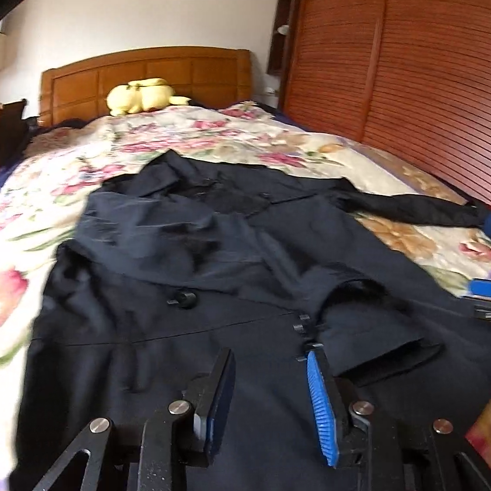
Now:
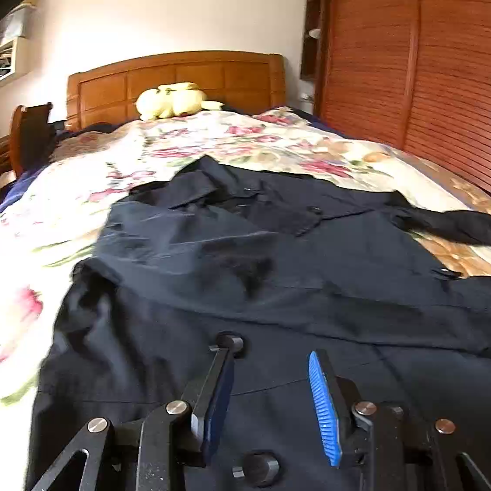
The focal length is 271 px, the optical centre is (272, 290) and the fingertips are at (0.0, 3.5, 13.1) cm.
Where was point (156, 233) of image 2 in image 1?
[125, 219]
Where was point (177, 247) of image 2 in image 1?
[141, 230]
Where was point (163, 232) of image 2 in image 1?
[130, 217]
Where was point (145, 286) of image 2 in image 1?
[114, 261]
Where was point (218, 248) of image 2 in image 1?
[175, 231]
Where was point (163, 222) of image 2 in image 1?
[132, 209]
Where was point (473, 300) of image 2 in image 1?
[408, 271]
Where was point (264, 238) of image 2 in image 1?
[217, 220]
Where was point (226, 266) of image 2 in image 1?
[182, 243]
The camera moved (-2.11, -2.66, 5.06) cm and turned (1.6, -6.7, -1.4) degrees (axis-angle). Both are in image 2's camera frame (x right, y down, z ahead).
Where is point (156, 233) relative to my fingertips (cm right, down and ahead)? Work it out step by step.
Same point in image 1: (125, 219)
Lens distortion: too large to triangulate
Depth ≈ 29.6 cm
Right of the camera ≈ -13.7 cm
Down from the camera ≈ -6.8 cm
From the fingertips = (right, down, depth) − fingertips = (-13.7, -6.8, 29.6) − (0.0, 3.5, 13.1) = (-13.7, -10.3, 16.5) cm
Between the fingers? no
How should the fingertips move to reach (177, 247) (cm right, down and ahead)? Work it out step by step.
Same point in image 1: (141, 230)
Lens distortion: too large to triangulate
Depth ≈ 26.7 cm
Right of the camera ≈ -9.9 cm
Down from the camera ≈ -4.5 cm
From the fingertips = (right, down, depth) − fingertips = (-9.9, -4.5, 26.7) − (0.0, 3.5, 13.1) = (-9.9, -8.0, 13.6) cm
Between the fingers? no
